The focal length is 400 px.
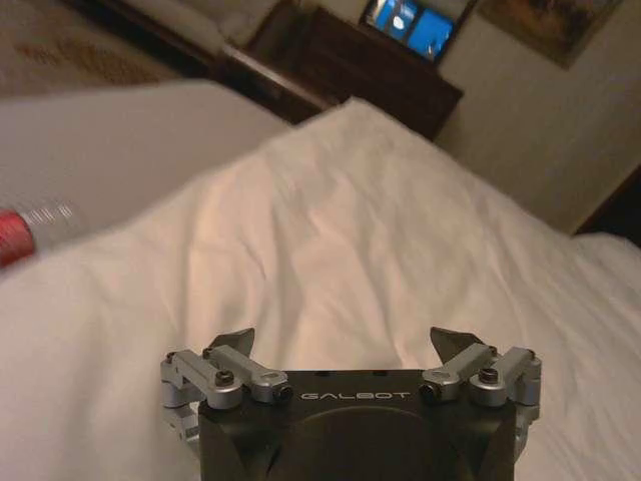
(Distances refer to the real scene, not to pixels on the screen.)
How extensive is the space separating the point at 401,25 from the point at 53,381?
332.2 cm

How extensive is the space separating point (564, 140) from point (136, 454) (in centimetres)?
365.5

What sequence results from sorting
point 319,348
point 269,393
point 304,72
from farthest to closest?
point 304,72
point 319,348
point 269,393

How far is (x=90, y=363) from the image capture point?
17.8 centimetres

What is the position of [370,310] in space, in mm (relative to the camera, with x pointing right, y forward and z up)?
(42, 358, -58)

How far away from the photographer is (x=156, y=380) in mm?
191

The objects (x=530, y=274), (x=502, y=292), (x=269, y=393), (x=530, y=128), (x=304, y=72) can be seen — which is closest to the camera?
(x=269, y=393)

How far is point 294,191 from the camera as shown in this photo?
0.473m

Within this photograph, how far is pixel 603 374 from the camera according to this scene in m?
0.509

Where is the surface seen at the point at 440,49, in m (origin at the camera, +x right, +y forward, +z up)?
(0.875, 2.953, 1.475)

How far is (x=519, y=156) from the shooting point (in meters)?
3.203

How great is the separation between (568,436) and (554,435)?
0.075 ft

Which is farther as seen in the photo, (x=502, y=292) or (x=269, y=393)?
(x=502, y=292)

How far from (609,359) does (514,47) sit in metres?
3.015

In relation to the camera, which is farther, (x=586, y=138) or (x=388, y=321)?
(x=586, y=138)

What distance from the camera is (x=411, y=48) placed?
2984 millimetres

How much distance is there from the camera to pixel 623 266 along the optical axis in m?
1.324

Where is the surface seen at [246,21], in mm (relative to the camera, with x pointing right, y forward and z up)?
(-501, 2570, 1469)

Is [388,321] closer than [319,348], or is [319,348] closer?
[319,348]

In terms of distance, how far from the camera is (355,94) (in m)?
2.750

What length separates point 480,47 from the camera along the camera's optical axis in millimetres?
2933

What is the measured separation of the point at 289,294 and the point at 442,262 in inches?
11.27

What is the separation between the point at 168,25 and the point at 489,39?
7.405ft
